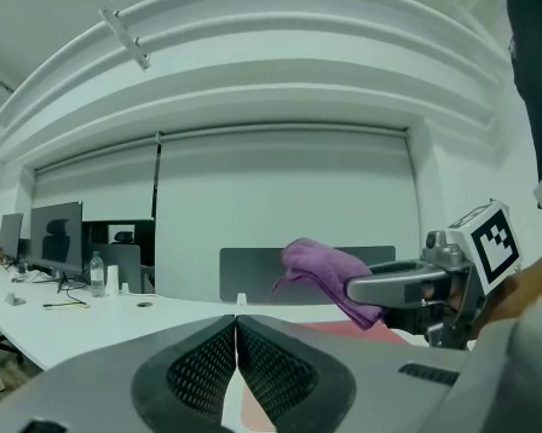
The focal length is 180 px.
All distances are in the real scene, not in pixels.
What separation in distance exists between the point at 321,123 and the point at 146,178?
1.202 meters

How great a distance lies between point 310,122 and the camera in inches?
44.40

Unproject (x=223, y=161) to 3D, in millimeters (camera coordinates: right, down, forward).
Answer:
(-287, -346, 1084)

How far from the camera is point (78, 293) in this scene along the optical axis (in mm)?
532

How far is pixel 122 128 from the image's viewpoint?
0.913 meters

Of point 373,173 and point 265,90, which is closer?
point 265,90

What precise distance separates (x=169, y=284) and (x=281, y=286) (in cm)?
70.6

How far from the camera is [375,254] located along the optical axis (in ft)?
2.558

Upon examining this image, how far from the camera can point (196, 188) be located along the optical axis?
1.052 meters

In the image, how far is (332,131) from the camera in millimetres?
1150

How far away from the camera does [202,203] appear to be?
3.414 feet

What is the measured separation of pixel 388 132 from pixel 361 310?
55.07 inches

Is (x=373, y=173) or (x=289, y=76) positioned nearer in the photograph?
(x=289, y=76)

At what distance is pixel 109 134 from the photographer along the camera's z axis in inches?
36.51

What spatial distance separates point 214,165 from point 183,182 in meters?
0.227

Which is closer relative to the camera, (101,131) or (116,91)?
(116,91)

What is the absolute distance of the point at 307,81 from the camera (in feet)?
3.289

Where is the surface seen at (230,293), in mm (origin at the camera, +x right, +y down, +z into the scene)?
(-163, 324, 714)

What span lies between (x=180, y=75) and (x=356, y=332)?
1458mm

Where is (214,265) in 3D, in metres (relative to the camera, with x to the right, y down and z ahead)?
(-0.319, 0.285, 0.995)

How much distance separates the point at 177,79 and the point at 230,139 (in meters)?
0.503
